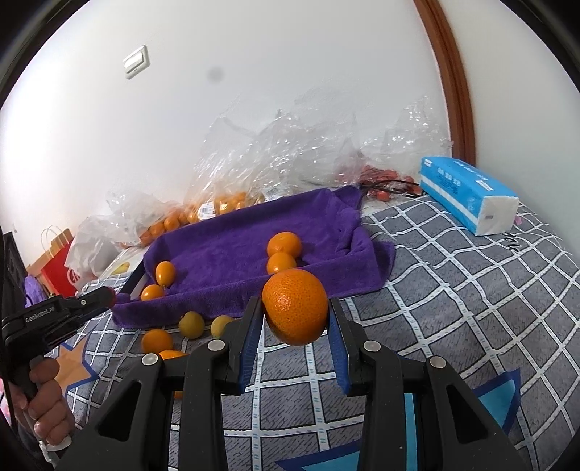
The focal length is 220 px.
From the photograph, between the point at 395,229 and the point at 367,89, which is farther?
the point at 367,89

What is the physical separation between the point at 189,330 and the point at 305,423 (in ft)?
0.459

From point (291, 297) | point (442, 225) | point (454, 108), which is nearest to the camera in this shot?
point (291, 297)

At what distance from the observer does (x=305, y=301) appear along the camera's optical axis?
101 mm

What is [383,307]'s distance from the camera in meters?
0.176

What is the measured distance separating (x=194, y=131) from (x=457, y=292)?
0.591 metres

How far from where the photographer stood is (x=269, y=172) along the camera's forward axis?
40.3cm

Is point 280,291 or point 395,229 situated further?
point 395,229

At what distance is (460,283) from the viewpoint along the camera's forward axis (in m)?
0.160

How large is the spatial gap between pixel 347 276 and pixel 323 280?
0.070 ft

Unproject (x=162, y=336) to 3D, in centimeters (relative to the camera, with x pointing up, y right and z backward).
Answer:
(-8.8, -13.1, -18.1)

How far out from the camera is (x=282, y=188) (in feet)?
1.320

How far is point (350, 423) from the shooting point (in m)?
0.102

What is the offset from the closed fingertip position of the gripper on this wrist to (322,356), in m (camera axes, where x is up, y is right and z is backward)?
(-0.045, 0.020, -0.024)

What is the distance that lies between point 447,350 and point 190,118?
625mm

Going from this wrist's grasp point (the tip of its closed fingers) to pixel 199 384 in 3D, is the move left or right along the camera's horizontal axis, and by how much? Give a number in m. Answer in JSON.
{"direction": "left", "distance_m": 0.030}

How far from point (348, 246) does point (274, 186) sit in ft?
0.716

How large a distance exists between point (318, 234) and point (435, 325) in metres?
0.196

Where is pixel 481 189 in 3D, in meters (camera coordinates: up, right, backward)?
(0.068, 0.218, -0.185)

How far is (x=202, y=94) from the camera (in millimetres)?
410

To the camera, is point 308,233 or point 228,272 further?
point 308,233

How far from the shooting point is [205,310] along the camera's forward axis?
205mm

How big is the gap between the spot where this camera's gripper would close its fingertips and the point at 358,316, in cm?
7.2

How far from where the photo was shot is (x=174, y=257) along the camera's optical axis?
1.163ft

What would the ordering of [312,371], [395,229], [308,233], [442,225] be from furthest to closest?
1. [308,233]
2. [395,229]
3. [442,225]
4. [312,371]

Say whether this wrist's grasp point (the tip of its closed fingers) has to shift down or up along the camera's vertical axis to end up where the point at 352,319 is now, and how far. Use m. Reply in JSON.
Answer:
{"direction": "down", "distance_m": 0.022}

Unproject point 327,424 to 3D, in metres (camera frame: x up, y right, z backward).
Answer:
(-0.110, 0.020, -0.105)
